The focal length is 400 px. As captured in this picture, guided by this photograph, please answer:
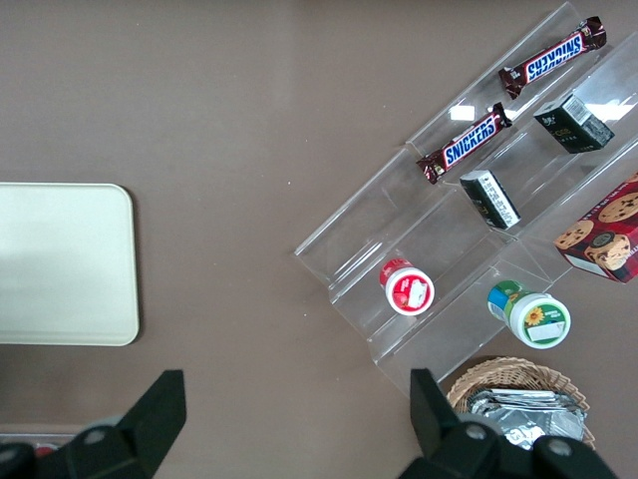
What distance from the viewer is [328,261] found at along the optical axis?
60.8cm

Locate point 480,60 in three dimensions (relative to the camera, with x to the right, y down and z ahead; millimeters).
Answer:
(222, -251, 567)

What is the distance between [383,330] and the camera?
0.547 m

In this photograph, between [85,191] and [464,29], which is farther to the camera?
[85,191]

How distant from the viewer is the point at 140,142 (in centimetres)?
59.4

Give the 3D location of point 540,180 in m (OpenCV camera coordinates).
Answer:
(0.316, -0.083, 0.583)

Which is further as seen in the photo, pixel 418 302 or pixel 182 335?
pixel 182 335

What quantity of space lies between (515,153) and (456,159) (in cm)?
13.4

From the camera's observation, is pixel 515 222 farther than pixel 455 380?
No

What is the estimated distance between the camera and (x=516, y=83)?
1.675 ft

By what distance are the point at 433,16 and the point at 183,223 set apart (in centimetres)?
47.0

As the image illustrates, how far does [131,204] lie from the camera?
0.604 meters

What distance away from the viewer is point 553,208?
1.633 feet

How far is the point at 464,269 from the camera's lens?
0.603 meters

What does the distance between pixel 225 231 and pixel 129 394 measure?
12.69 inches

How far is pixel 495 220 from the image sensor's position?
1.531 feet

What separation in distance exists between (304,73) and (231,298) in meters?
0.358

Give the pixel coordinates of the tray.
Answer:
(61, 263)
